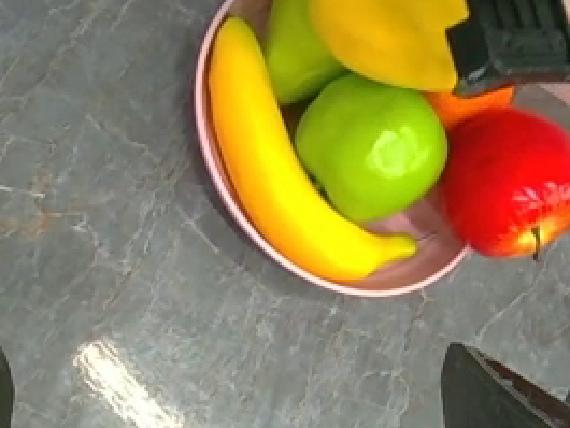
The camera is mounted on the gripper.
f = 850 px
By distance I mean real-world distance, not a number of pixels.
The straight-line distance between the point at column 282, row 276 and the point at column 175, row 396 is 9.3 centimetres.
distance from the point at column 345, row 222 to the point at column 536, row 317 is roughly 17.5 centimetres
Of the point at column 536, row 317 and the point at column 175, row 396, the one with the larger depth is the point at column 536, row 317.
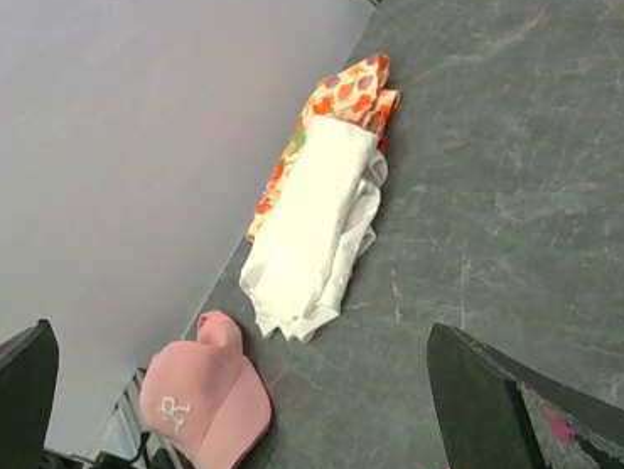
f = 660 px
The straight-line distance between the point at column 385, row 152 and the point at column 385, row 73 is 12.3 centimetres.
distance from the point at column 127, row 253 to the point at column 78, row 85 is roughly 26.8 centimetres
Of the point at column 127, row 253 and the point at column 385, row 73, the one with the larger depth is the point at column 127, row 253.
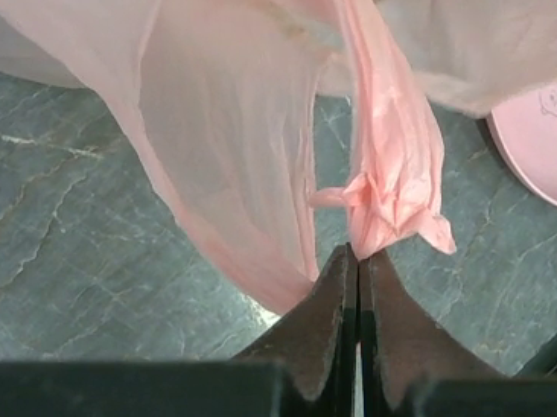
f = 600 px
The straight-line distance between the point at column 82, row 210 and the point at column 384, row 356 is 29.3 centimetres.
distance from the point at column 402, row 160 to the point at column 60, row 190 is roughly 25.7 centimetres
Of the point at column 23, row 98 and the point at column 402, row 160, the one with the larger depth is the point at column 23, row 98.
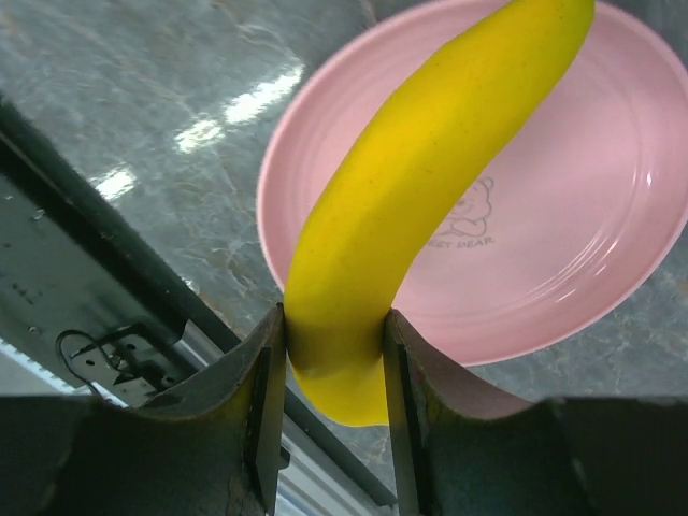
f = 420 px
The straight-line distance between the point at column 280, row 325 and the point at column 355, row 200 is 4.4 centimetres.
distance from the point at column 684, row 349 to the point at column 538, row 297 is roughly 13.4 centimetres
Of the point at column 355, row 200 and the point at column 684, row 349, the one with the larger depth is the point at column 684, row 349.
